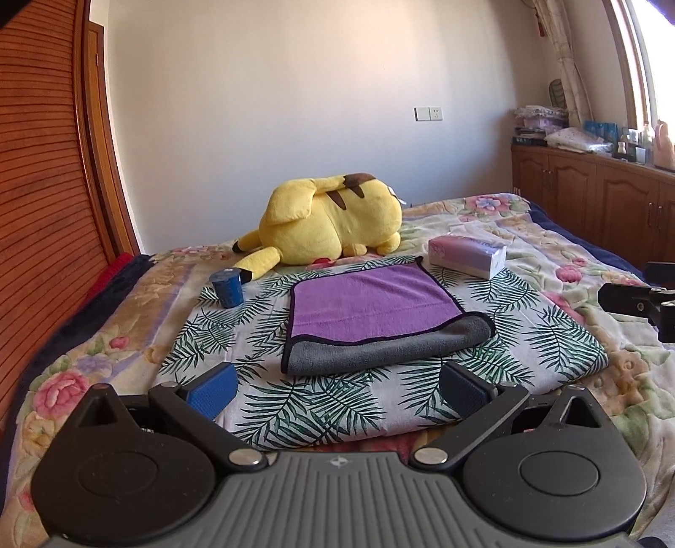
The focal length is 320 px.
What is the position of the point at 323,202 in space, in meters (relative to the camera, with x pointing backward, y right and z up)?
(-0.807, -0.047, 0.235)

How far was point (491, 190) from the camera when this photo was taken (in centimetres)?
183.4

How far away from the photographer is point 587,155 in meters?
1.062

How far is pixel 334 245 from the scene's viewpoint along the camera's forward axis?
811 mm

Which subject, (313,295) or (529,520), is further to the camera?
(313,295)

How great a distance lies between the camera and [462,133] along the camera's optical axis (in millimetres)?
1660

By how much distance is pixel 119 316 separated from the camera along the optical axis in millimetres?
602

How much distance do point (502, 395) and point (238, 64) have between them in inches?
76.46

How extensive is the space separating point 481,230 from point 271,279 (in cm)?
64.2

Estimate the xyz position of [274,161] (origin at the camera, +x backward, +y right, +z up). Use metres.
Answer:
(-1.657, -0.384, 0.744)

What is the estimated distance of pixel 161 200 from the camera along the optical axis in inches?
65.42

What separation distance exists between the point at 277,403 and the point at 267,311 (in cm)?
24.7

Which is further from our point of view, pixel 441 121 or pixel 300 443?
pixel 441 121

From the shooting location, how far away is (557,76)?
4.355 feet

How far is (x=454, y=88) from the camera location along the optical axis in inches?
60.10

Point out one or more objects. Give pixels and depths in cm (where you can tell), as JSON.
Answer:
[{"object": "yellow plush toy", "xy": [329, 228], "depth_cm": 80.0}, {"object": "palm-print sheet", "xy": [321, 401], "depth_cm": 36.3}, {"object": "slatted wardrobe", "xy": [42, 190]}, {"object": "folded towel", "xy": [371, 316], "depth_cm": 51.8}, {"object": "small blue cup", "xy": [228, 289], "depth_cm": 59.9}, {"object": "tissue pack", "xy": [466, 251], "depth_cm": 60.2}]

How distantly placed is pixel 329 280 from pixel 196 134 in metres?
1.475

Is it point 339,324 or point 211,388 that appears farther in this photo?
point 339,324
